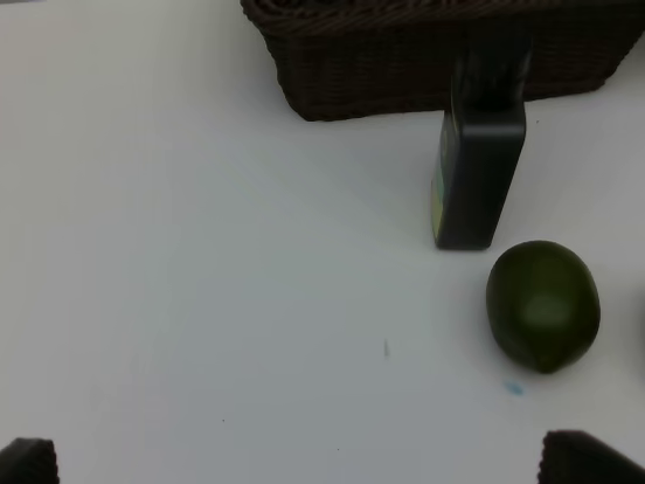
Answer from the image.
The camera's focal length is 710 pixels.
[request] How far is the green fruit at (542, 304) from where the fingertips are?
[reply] 279mm
